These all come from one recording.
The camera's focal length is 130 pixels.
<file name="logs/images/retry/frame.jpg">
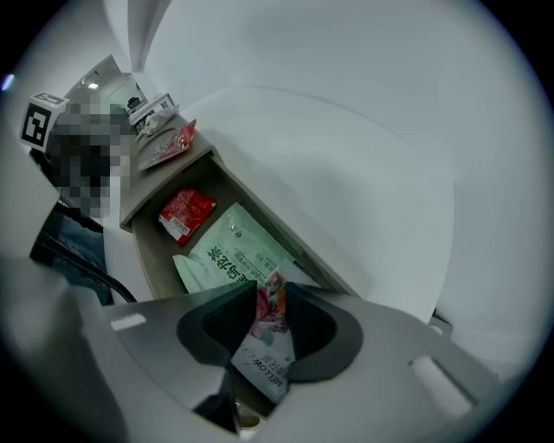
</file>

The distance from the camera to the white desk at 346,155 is 6 inches.
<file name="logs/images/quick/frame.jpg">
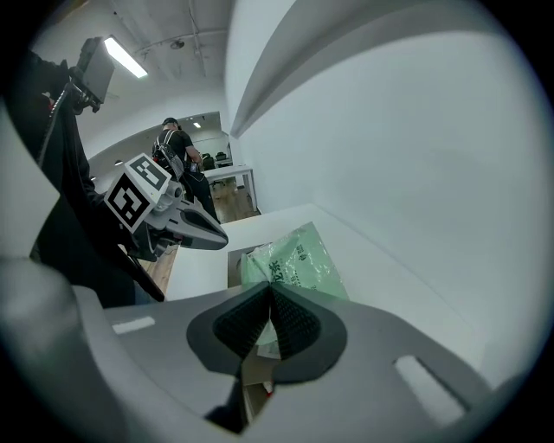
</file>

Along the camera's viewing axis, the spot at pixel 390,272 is 10 inches out.
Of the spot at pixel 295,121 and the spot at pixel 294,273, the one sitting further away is the spot at pixel 295,121.
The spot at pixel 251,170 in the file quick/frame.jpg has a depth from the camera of 79 inches.
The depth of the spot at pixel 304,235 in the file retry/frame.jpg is 5 inches.
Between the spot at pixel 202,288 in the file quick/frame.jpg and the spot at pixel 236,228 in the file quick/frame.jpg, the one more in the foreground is the spot at pixel 202,288 in the file quick/frame.jpg.
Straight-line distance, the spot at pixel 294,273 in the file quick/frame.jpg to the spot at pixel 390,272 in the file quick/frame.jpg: 12 inches.
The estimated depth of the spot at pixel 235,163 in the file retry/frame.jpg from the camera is 7 inches.
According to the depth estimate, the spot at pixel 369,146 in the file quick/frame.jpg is 11 inches from the camera.
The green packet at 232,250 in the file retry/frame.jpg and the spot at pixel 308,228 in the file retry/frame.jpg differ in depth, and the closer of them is the green packet at 232,250 in the file retry/frame.jpg.
